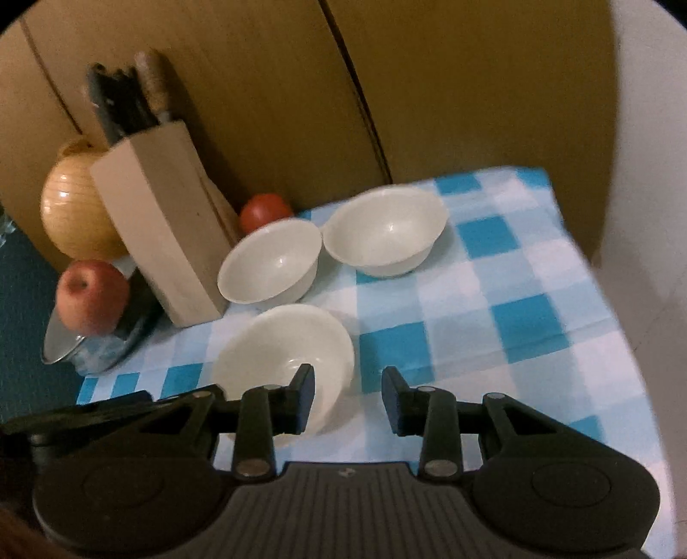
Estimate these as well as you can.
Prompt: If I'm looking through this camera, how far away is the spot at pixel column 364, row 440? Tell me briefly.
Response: About 20.8cm.

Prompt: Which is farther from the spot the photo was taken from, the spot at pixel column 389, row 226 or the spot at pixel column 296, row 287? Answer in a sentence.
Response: It would be the spot at pixel column 389, row 226.

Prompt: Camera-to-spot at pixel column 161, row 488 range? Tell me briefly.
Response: Roughly 4.4cm.

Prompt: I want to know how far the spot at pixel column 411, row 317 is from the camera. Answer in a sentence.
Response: It's about 26.2cm away.

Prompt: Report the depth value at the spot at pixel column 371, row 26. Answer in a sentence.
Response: I'd say 24.4cm.

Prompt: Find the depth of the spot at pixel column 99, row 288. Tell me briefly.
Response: Roughly 23.7cm from the viewpoint.

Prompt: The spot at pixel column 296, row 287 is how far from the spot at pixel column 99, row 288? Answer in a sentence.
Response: My estimate is 19.3cm.

